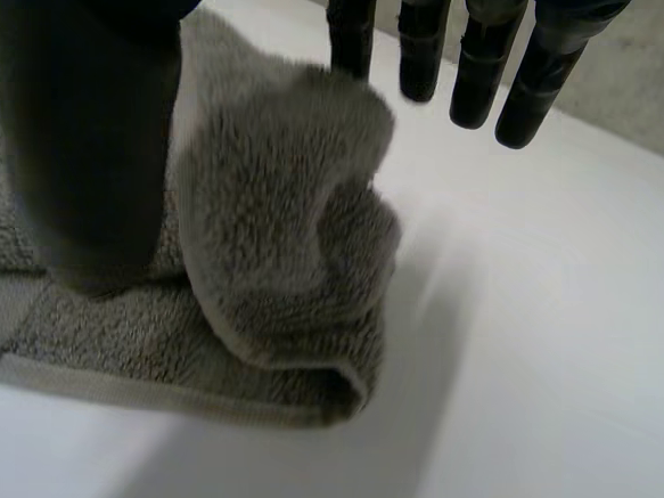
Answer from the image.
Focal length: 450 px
Measured in 3D, the distance from point (628, 78) to point (546, 131) is 161 mm.
In camera coordinates, point (386, 19) has a depth of 673 mm.
Looking through the camera, point (546, 131) is about 539 mm away.
Measured in 3D, the distance from point (598, 88) to point (386, 19) is 318 mm.
The depth of point (628, 78) is 580 mm.
The distance from point (616, 158) to point (661, 109) is 125 mm.
